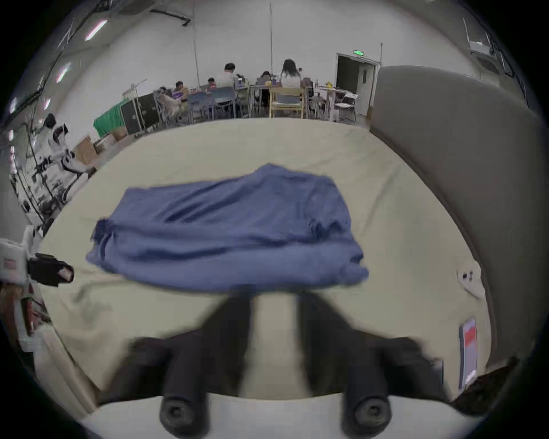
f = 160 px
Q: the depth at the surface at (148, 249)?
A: 24.3 cm
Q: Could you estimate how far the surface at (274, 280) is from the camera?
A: 22.6 cm
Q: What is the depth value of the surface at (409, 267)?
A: 24.2 cm
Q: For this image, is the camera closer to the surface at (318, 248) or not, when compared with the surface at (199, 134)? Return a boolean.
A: true
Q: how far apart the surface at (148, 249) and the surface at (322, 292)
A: 31.3 cm
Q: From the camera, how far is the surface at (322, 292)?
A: 22.4 cm
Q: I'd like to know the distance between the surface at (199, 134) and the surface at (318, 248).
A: 93.7 cm
